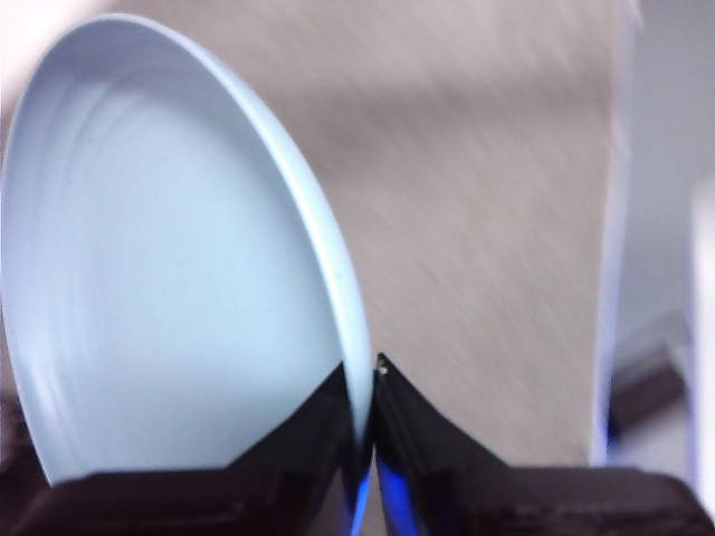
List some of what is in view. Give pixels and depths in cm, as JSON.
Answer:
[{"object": "plate", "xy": [169, 280], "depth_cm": 17.7}]

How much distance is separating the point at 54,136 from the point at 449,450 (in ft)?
0.600

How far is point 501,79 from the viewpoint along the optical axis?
50.8 centimetres

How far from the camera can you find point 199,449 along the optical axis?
0.177 meters

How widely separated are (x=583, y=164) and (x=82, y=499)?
0.444m

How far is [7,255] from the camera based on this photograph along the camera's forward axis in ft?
0.670

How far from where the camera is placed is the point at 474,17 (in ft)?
1.883

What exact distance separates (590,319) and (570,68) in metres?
0.275

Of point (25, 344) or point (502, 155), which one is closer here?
point (25, 344)

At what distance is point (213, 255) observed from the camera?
0.530 ft

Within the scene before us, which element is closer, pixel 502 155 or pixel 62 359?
pixel 62 359

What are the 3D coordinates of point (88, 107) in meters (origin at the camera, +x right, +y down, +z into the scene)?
(-0.096, -0.056, 0.176)

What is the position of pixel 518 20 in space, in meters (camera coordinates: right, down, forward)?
(0.166, -0.269, 0.553)

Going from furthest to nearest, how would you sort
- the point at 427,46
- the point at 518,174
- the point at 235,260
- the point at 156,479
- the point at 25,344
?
1. the point at 427,46
2. the point at 518,174
3. the point at 25,344
4. the point at 235,260
5. the point at 156,479

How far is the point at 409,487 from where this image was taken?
0.257 feet

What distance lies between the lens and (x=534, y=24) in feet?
1.782

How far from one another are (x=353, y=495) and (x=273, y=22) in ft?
2.225

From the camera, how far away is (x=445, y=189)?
445mm
